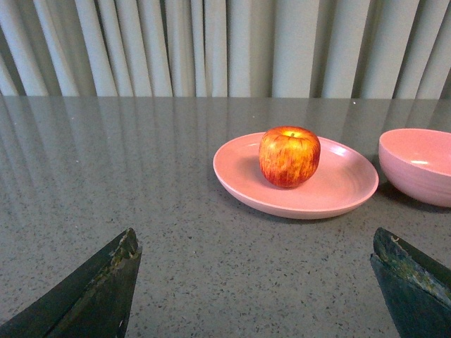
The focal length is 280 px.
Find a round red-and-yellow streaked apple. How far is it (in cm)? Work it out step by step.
Location: (290, 149)
Edges: (258, 157), (319, 157)
Span in pixels = 319 - 258 = 61 px
Actual span ≈ 6.6 cm
Distance from the camera = focal length × actual span / span in pixels = 280 × 6.6 / 61 = 30.3 cm
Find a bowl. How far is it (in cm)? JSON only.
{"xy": [414, 155], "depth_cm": 37.4}
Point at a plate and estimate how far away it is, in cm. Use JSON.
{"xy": [345, 179], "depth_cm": 34.5}
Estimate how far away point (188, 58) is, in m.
0.677
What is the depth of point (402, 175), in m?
0.285
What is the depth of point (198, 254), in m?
0.244
